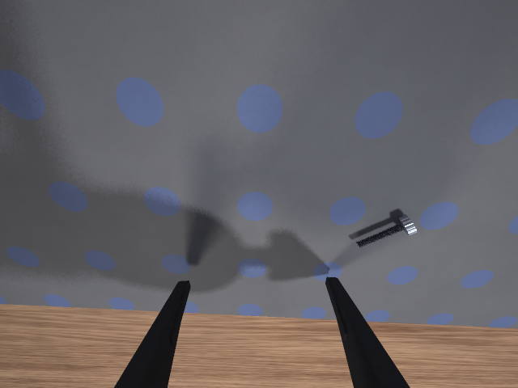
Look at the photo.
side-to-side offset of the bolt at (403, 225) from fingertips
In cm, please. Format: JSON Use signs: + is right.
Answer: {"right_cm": 6.9}
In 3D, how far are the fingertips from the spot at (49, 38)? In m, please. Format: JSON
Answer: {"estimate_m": 0.135}
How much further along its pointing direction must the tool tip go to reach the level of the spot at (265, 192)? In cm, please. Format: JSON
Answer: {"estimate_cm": 0.6}
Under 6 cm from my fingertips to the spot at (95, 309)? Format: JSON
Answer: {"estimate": false}
